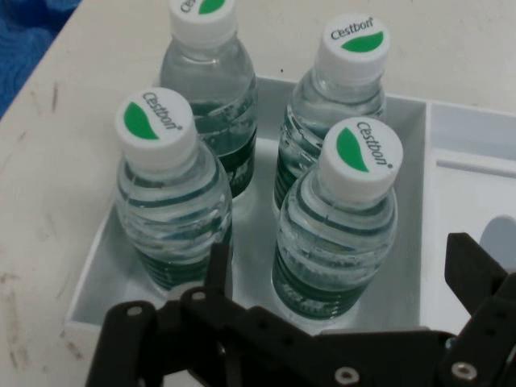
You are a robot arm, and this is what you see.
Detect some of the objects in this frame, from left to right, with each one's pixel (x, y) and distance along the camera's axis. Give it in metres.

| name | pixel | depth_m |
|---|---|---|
| blue fabric | [28, 28] | 0.525 |
| clear plastic water bottle | [174, 201] | 0.220 |
| clear plastic water bottle | [205, 61] | 0.241 |
| clear plastic water bottle | [337, 226] | 0.215 |
| clear plastic water bottle | [343, 82] | 0.228 |
| white plastic tray | [457, 172] | 0.318 |

